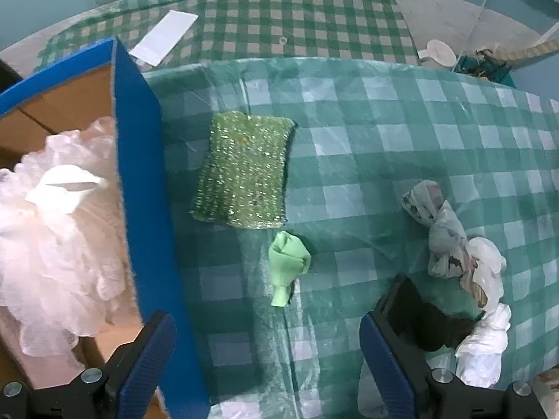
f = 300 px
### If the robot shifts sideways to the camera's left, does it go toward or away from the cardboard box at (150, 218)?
Toward.

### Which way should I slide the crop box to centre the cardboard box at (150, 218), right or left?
Left.

